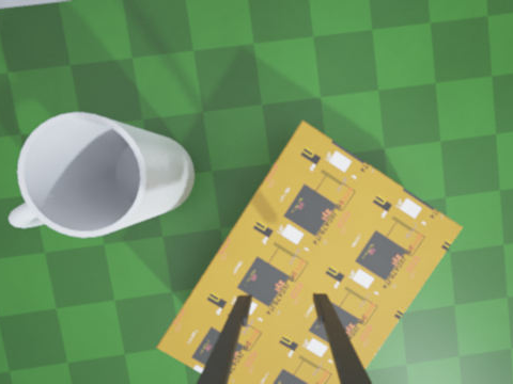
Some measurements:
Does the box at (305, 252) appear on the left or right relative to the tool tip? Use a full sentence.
To line up with the box, the gripper must shift right.
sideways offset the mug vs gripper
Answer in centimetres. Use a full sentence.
The side-to-side move that centers the gripper on the mug is 14 cm to the left.
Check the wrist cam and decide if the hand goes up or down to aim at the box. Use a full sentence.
Pointing the TCP at the box means moving it in the image up.
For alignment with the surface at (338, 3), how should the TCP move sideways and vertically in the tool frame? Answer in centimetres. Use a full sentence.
For the TCP to aim directly at the surface at (338, 3), the required in-plane correction is 5 cm to the right and 21 cm up.
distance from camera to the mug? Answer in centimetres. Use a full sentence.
In camera coordinates, the mug has a depth of 20 cm.
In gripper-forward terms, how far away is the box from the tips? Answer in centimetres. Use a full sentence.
Looking down the gripper's axis, the fingertips are behind the box by 3 cm.
